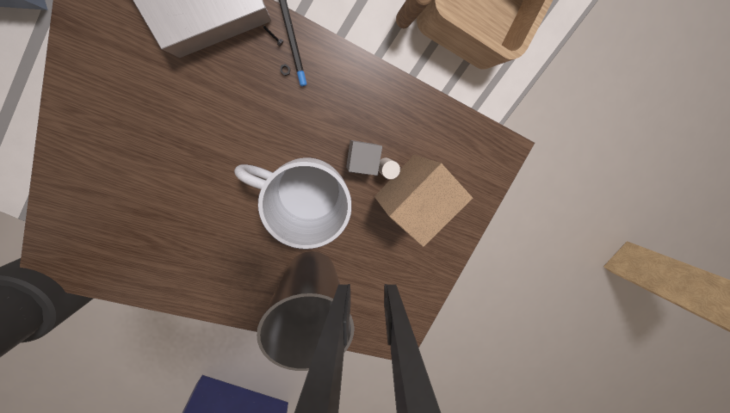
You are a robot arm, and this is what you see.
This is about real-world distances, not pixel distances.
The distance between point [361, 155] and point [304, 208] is 98 millimeters.
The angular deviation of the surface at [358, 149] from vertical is 90 degrees.
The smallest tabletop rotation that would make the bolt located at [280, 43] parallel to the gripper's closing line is 43 degrees.
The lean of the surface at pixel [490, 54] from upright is 1 degree.
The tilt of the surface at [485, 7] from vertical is 90 degrees.
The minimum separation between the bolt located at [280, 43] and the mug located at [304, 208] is 114 millimeters.
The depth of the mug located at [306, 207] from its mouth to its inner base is 65 millimeters.
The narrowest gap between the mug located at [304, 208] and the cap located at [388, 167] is 45 millimeters.
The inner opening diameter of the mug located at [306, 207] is 80 millimeters.
